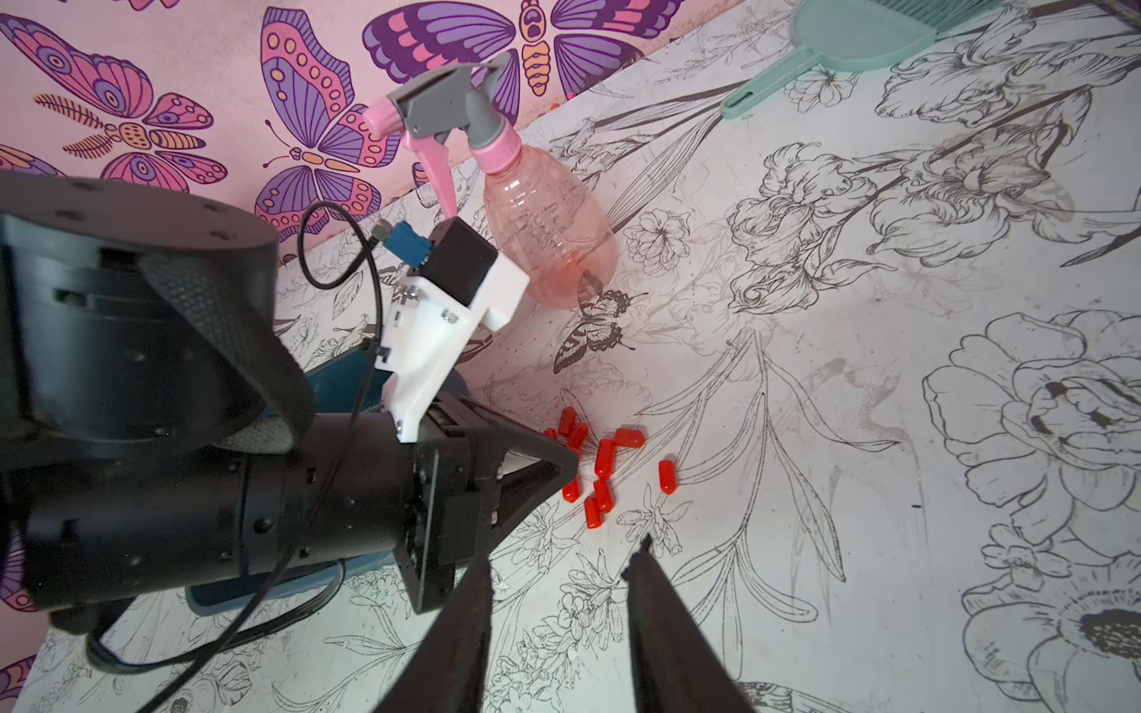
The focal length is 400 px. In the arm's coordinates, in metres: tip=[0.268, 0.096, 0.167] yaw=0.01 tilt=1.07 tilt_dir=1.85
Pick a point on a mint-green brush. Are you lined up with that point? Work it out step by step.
Mint-green brush: pixel (866, 31)
Spot straight below the gripper: (692, 598)
Error right in the picture: about 0.196 m
Error up in the picture: about 0.358 m
Picture right, in the arm's axes = (cos(yaw), sin(yaw)) = (cos(0.01), sin(0.01)) = (1.000, 0.010)
Picture up, in the arm's axes = (-sin(yaw), cos(yaw)) = (-0.010, 1.000)
Move = error right * picture right + error up * picture up = 0.196 * (1.000, 0.010) + 0.358 * (-0.010, 1.000) = (0.192, 0.360) m
New position = tip + move = (0.268, 0.096) + (0.192, 0.360) = (0.460, 0.456) m
Length of the move = sqrt(0.192^2 + 0.360^2) = 0.408 m
Lined up (within 0.02 m)? 0.408 >= 0.02, so no
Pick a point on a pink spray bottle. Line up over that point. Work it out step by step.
Pink spray bottle: pixel (551, 236)
Spot straight below the gripper: (692, 598)
Error right in the picture: about -0.048 m
Error up in the picture: about 0.200 m
Picture right, in the arm's axes = (cos(yaw), sin(yaw)) = (cos(0.01), sin(0.01)) = (1.000, 0.010)
Picture up, in the arm's axes = (-sin(yaw), cos(yaw)) = (-0.010, 1.000)
Move = error right * picture right + error up * picture up = -0.048 * (1.000, 0.010) + 0.200 * (-0.010, 1.000) = (-0.050, 0.200) m
New position = tip + move = (0.268, 0.096) + (-0.050, 0.200) = (0.218, 0.296) m
Length of the move = sqrt((-0.050)^2 + 0.200^2) = 0.206 m
Already lined up (within 0.02 m)? 0.206 >= 0.02, so no
